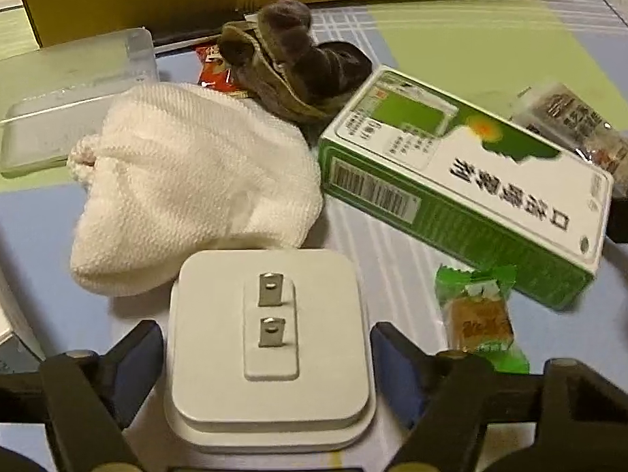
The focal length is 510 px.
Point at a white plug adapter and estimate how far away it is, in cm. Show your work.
Pixel: (265, 339)
Edge pixels: (167, 351), (368, 351)
Size in pixels = 368 - 167 = 201 px
Actual size ≈ 5.6 cm
Distance = focal length * actual size / size in pixels = 510 * 5.6 / 201 = 14.2 cm
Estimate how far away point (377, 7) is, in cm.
29.4
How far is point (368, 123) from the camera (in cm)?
19.1
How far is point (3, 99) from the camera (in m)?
0.21
